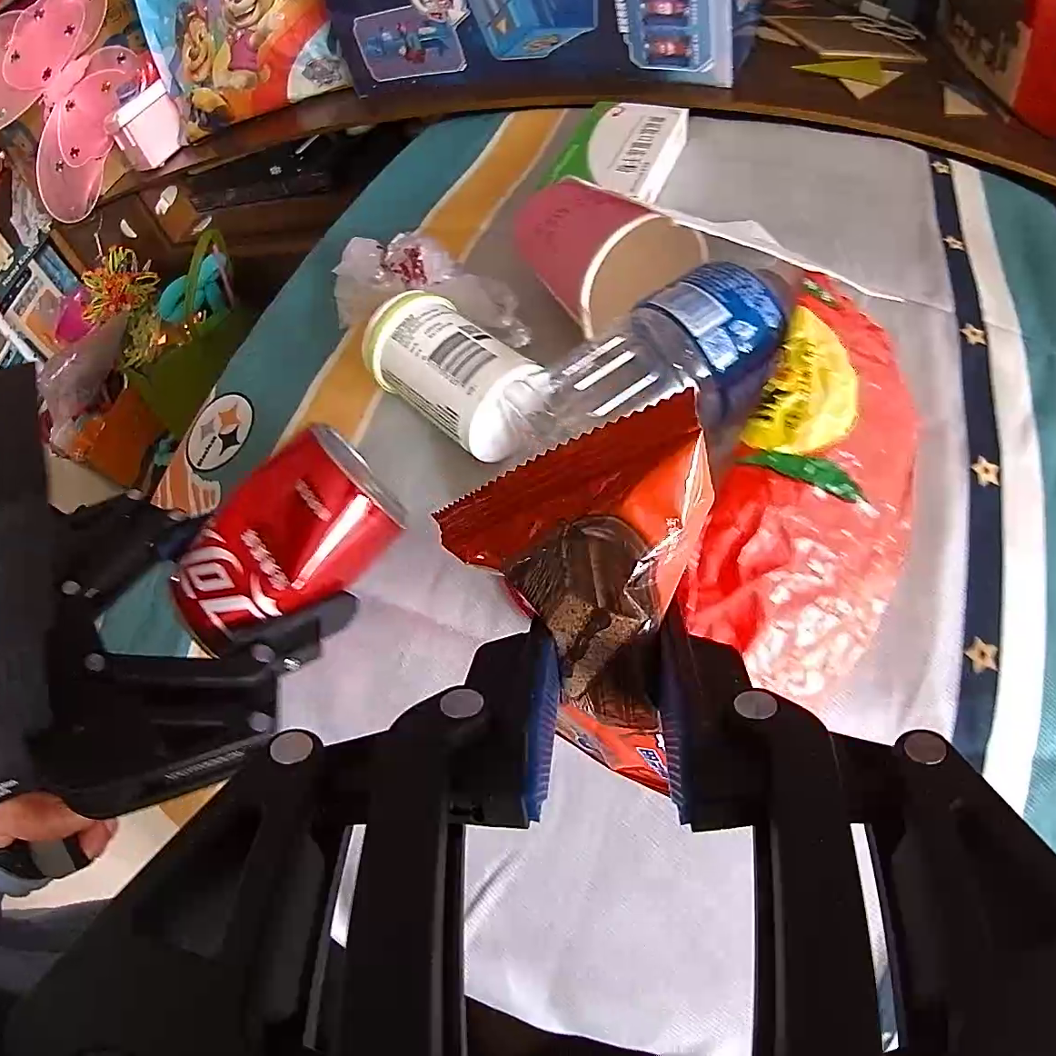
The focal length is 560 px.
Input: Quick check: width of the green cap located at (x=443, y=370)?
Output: 46 millimetres
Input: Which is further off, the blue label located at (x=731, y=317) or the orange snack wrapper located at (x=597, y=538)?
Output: the blue label
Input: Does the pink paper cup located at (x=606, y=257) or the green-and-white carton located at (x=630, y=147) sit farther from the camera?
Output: the green-and-white carton
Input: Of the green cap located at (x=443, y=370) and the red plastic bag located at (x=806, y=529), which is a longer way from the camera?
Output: the green cap
